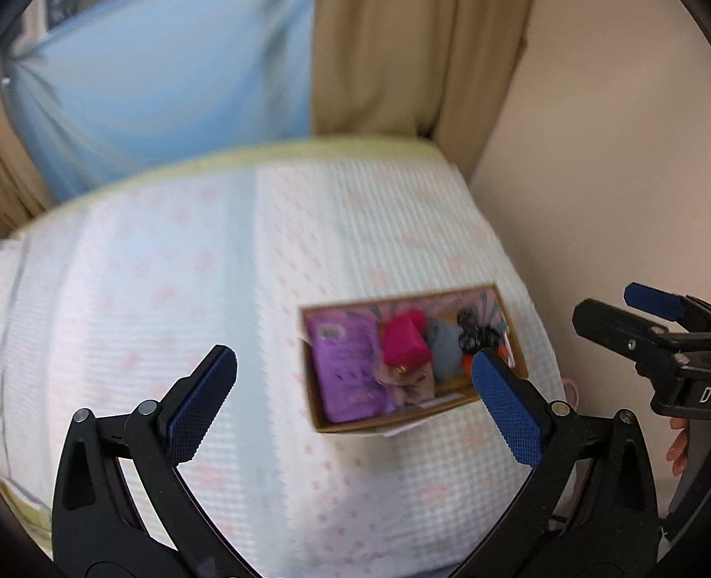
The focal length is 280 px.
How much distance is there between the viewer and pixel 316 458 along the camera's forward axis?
0.368 m

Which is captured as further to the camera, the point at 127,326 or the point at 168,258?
the point at 168,258

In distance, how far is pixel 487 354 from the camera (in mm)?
102

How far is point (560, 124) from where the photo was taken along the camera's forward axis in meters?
0.440

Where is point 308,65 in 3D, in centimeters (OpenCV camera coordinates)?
(-15.2, -71.4, 68.0)

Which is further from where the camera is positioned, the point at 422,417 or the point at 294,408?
the point at 294,408

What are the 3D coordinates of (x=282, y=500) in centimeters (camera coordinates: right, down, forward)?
(-11.0, 32.4, 32.7)

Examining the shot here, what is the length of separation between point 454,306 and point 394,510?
353mm

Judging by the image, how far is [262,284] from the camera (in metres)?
0.501

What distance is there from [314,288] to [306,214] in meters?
0.180

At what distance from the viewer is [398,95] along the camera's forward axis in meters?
0.623

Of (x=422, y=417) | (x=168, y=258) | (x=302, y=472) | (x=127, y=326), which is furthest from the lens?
(x=168, y=258)

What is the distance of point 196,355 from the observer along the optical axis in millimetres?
426

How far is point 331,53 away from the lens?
20.08 inches

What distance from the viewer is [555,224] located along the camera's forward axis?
549 mm

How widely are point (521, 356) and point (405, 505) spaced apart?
0.288 meters

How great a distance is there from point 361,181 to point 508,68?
0.550 meters

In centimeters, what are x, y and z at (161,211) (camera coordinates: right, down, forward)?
(-49.0, -18.9, 56.3)

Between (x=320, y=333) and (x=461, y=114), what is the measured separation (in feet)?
2.405

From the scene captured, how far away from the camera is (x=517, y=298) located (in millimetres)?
522

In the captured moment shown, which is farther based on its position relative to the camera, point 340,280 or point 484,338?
point 340,280

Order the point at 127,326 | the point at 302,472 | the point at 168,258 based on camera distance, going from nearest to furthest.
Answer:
the point at 302,472 → the point at 127,326 → the point at 168,258

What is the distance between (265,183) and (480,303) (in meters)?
0.544
